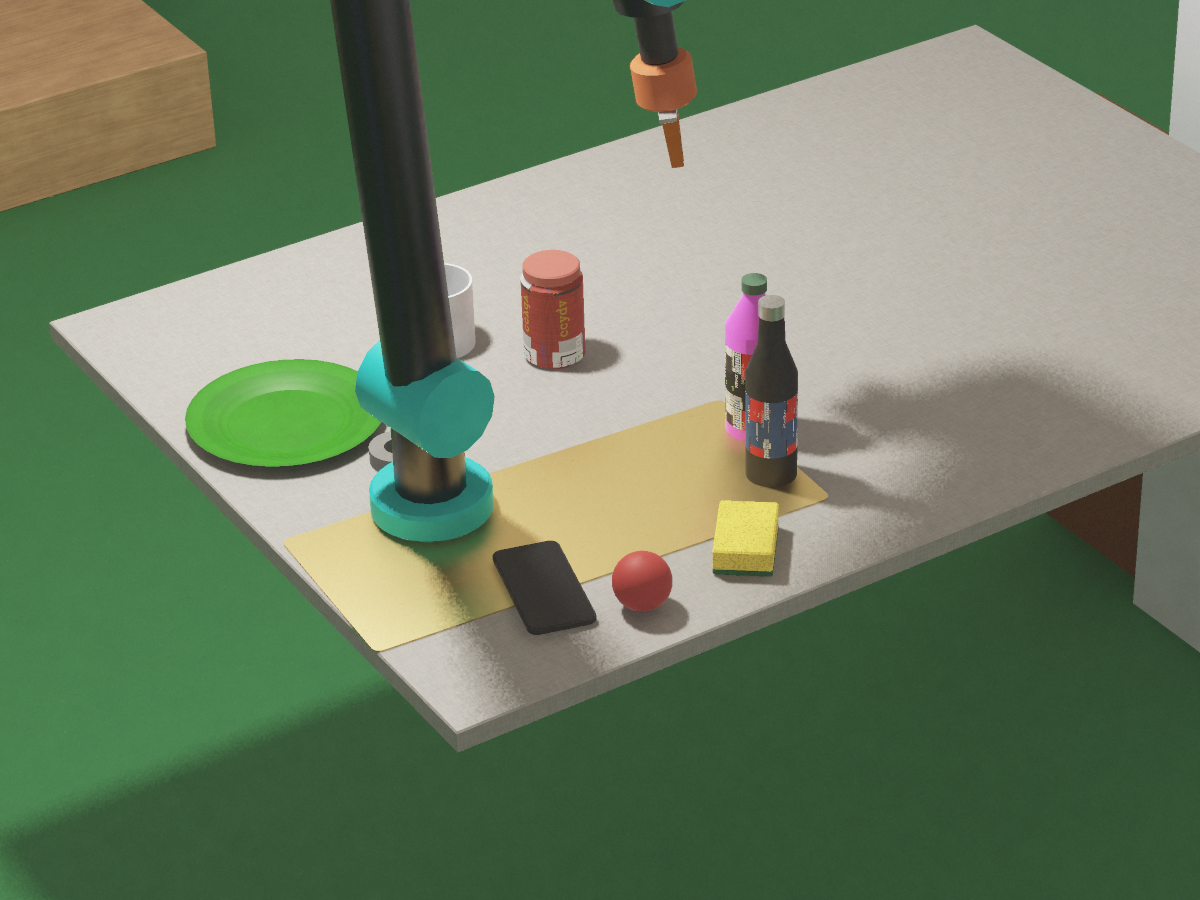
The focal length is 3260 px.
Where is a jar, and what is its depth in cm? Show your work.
Position in the image: (552, 309)
Edge pixels: (550, 250), (555, 368)
Size in the image = √((555 - 550)² + (368 - 250)²) = 118 px
Actual size ≈ 14.4 cm
Distance from the camera = focal length × actual size / size in the image = 3260 × 14.4 / 118 = 397.8 cm
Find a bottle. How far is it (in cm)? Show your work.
Position in the image: (771, 401)
Edge pixels: (745, 391), (797, 391)
Size in the image = 797 - 745 = 52 px
Actual size ≈ 5.9 cm
Distance from the camera = focal length × actual size / size in the image = 3260 × 5.9 / 52 = 369.9 cm
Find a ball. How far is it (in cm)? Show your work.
Position in the image: (642, 581)
Edge pixels: (612, 581), (672, 581)
Size in the image = 672 - 612 = 60 px
Actual size ≈ 6.5 cm
Distance from the camera = focal length × actual size / size in the image = 3260 × 6.5 / 60 = 353.2 cm
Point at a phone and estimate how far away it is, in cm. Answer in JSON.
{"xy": [544, 587], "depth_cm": 359.8}
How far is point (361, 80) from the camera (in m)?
3.385
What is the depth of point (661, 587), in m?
3.538
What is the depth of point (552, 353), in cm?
398.2
